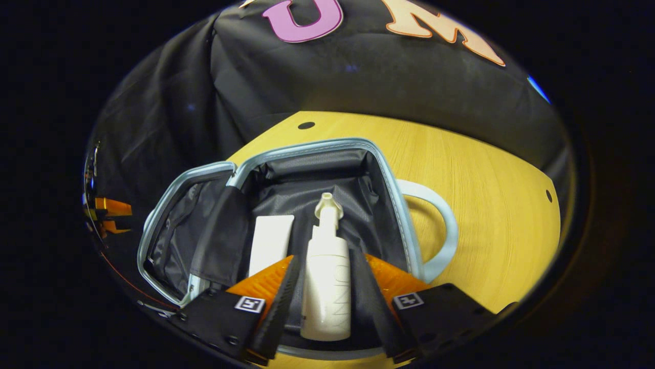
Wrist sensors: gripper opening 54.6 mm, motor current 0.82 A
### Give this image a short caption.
Gripper reaching for a white bottle in an open case

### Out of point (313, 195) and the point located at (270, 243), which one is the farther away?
point (313, 195)

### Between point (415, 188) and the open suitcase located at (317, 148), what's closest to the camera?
point (415, 188)

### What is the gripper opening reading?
54.6 mm

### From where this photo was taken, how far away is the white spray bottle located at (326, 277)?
approx. 0.103 m

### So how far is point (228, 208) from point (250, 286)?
approx. 0.154 m

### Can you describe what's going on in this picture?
A gripper with black and orange fingers is positioned around a white pump-style bottle at an open, black-lined case with light blue trim. Another white item lies in the case, which rests on a light wooden surface. Behind it hangs dark fabric with colourful letters on it.

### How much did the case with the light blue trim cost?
The photo doesn't show what the case cost.

